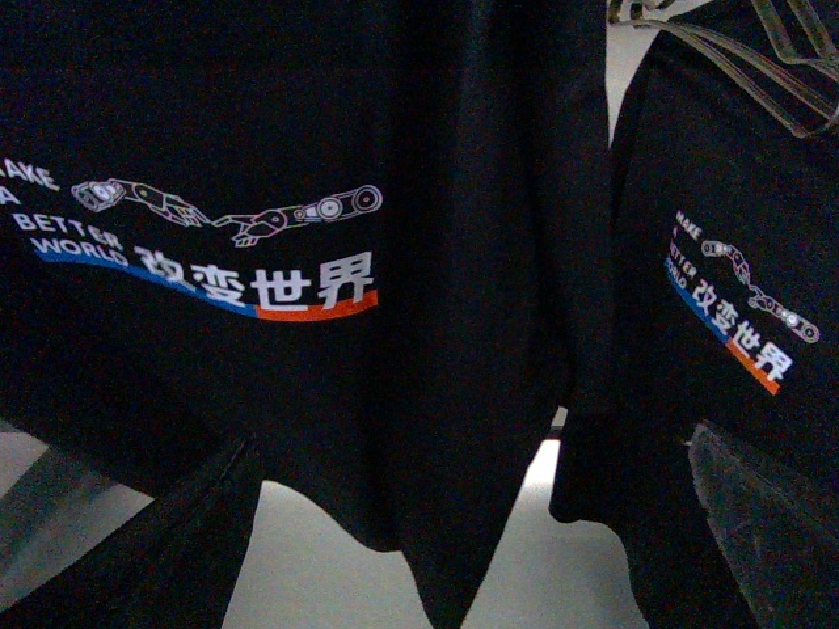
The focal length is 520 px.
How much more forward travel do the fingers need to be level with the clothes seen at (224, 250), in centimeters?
19.8
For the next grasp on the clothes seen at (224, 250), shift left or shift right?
left
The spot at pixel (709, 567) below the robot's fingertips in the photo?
yes
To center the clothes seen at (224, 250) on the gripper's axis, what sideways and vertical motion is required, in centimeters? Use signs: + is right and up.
[-11.9, -4.3]
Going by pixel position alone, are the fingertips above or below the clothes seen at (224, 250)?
below
